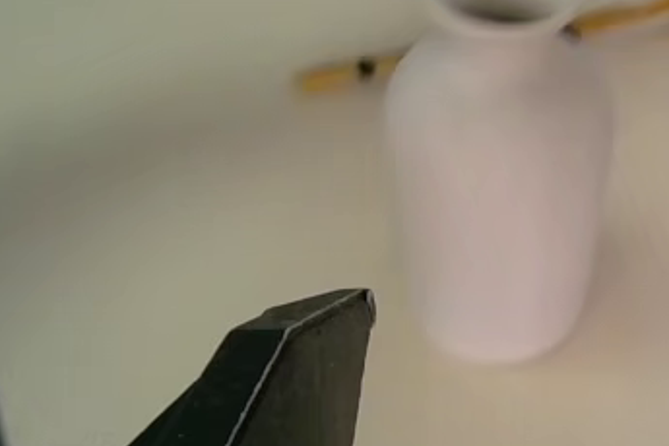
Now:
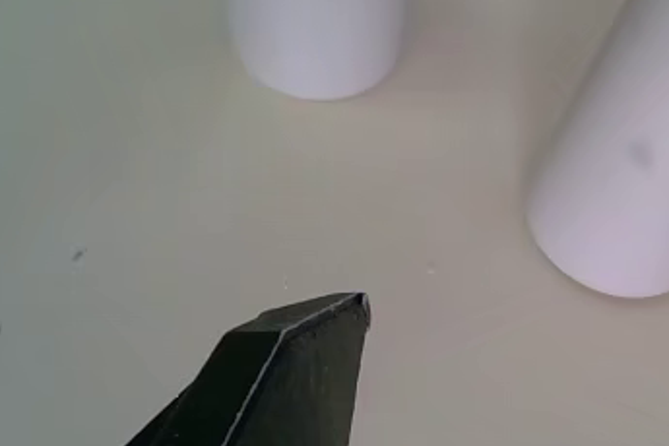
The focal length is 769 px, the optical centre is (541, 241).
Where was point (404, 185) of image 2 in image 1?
out of view
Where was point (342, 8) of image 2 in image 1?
[525, 274]
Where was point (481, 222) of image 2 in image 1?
out of view
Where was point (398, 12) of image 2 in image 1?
[585, 265]
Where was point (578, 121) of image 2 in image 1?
out of view
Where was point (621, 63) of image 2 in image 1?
out of view
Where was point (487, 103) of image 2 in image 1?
out of view
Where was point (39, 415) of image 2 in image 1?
out of view
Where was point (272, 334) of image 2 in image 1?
on the gripper
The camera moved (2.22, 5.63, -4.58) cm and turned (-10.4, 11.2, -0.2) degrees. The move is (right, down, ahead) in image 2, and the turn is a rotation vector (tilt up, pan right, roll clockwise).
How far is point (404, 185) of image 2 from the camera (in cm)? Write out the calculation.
Match in image 1: out of view, so can't triangulate
Estimated depth ≈ 33.5 cm
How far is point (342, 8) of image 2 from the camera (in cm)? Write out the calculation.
Match in image 1: (525, 274)
Lens distortion: small
Without the rotation = (525, 274) rotated by (10.4, -11.2, 0.2) degrees = (371, 132)
Shift in y = 132 − 8 = 124 px
Pixels from centre = 132 − 241 = -109 px
Depth = (focal length × move down − pixels from centre × move ahead) ÷ shift = (769 × 5.63 − (-109) × (-4.58)) ÷ 124 = (4329.47 − 499.22) ÷ 124 = 3830.25 ÷ 124 = 30.9 cm
